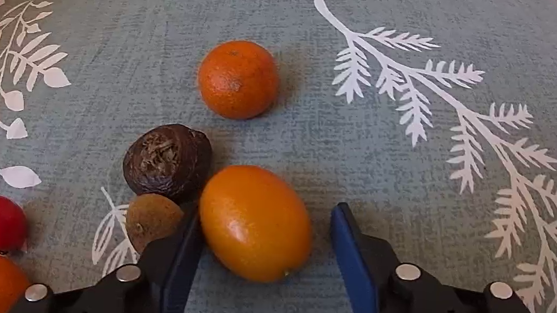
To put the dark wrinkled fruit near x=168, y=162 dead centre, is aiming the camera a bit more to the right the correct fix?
No.
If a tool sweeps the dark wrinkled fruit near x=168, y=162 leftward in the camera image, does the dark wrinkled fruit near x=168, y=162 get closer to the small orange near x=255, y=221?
No.
